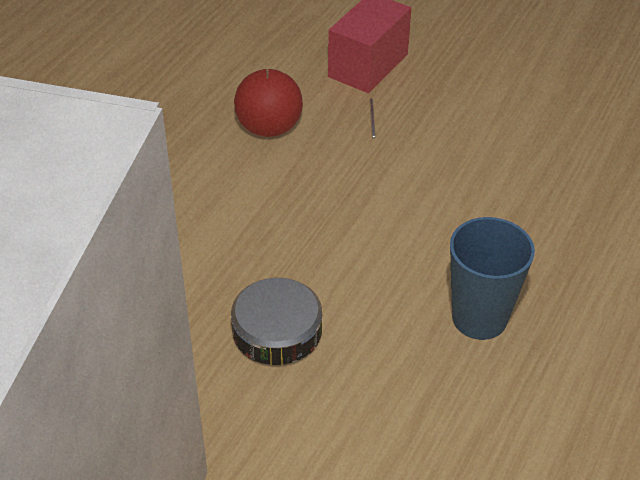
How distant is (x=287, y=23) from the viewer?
1385 mm

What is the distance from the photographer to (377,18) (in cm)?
127.7

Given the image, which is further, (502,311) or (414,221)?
(414,221)

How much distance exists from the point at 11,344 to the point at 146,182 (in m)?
0.152

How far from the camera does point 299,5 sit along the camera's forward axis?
141.3 centimetres

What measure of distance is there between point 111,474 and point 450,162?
0.641 meters

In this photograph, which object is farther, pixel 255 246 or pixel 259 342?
pixel 255 246

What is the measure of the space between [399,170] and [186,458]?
1.527 ft

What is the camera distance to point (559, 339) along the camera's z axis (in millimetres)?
1035

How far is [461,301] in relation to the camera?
1.002 metres

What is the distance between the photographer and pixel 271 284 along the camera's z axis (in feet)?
3.391

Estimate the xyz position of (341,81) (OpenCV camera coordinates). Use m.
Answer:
(0.026, -0.189, 1.301)

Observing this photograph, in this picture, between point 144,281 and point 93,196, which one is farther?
point 144,281

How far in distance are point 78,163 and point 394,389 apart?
18.48 inches

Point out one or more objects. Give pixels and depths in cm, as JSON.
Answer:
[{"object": "block", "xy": [368, 43], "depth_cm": 124.3}]

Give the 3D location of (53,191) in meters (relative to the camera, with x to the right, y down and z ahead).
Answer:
(-0.145, -0.026, 0.594)

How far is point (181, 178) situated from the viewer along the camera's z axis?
118.5 centimetres

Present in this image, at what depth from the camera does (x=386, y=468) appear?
93.6 cm
